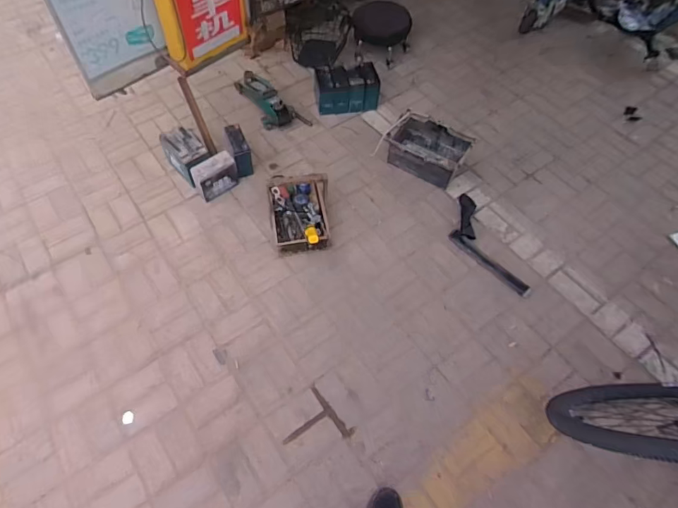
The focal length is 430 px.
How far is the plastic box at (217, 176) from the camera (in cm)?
185.1
